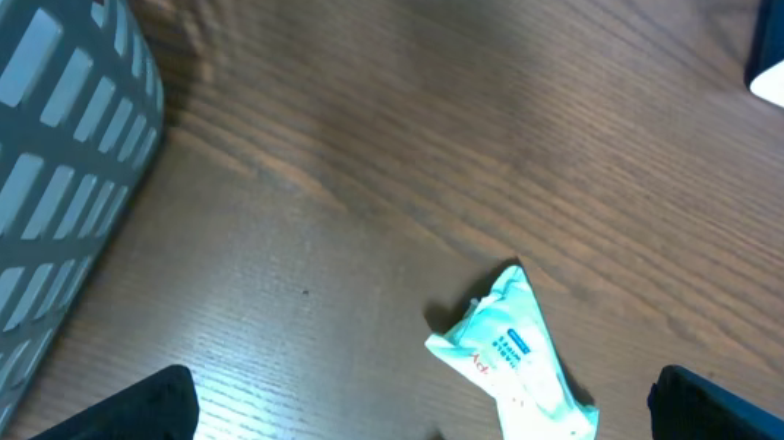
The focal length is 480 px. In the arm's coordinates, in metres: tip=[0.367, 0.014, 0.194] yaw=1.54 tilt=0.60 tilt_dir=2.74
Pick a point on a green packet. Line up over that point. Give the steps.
Green packet: pixel (498, 350)
Going straight down, the gripper lands at: (338, 311)
Gap right in the picture ≈ 0.090 m
Gap up in the picture ≈ -0.020 m
Picture right, in the arm's axes = (cos(yaw), sin(yaw)) = (cos(1.54), sin(1.54)) = (0.031, 1.000)
Picture up, in the arm's axes = (-sin(yaw), cos(yaw)) = (-1.000, 0.031)
Move = gap right × picture right + gap up × picture up = 0.090 × (0.031, 1.000) + (-0.020) × (-1.000, 0.031) = (0.023, 0.089) m
Target = tip + move = (0.367, 0.014) + (0.023, 0.089) = (0.390, 0.103) m
Length of the move = √(0.023² + 0.089²) = 0.092 m
Lined up before the move (within 0.02 m)? 0.092 ≥ 0.02, so no
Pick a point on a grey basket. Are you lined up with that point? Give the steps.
Grey basket: pixel (53, 73)
Going straight down, the gripper lands at: (338, 311)
Gap right in the picture ≈ -0.090 m
Gap up in the picture ≈ 0.077 m
Picture right, in the arm's axes = (cos(yaw), sin(yaw)) = (cos(1.54), sin(1.54)) = (0.031, 1.000)
Picture up, in the arm's axes = (-sin(yaw), cos(yaw)) = (-1.000, 0.031)
Move = gap right × picture right + gap up × picture up = -0.090 × (0.031, 1.000) + 0.077 × (-1.000, 0.031) = (-0.080, -0.088) m
Target = tip + move = (0.367, 0.014) + (-0.080, -0.088) = (0.287, -0.074) m
Length of the move = √((-0.080)² + (-0.088)²) = 0.119 m
Lined up (within 0.02 m)? 0.119 ≥ 0.02, so no
